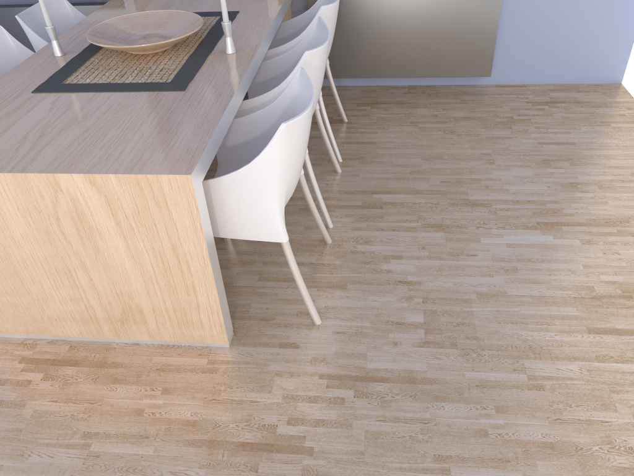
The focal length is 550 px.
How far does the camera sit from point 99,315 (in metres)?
1.93

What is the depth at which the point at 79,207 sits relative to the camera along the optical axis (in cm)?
163

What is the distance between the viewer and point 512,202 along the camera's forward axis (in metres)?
2.57

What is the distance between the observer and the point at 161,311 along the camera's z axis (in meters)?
1.88

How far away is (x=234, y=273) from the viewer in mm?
2279

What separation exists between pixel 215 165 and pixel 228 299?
107 cm

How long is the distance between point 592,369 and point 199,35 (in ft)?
6.88

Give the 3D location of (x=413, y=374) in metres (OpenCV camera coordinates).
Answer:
(0.32, 0.45, 1.83)

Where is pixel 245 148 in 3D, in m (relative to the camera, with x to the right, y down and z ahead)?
(-0.28, -0.35, 2.14)

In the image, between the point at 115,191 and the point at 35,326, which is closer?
the point at 115,191

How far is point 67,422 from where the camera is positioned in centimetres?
175

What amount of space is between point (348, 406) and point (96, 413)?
31.9 inches

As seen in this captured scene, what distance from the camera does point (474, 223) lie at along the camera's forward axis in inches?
97.0

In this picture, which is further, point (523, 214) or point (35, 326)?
point (523, 214)

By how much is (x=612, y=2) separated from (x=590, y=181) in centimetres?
135

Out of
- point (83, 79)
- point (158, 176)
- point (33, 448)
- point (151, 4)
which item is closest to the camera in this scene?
point (158, 176)

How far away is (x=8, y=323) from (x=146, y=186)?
90cm

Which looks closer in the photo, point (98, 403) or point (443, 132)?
point (98, 403)

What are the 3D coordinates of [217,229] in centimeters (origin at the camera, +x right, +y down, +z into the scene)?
(-33, -3, 184)

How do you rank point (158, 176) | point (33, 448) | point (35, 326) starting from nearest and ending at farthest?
point (158, 176)
point (33, 448)
point (35, 326)

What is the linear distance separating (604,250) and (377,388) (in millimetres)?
1189

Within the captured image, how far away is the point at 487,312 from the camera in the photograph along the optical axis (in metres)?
2.03

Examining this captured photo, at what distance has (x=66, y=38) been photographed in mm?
2557
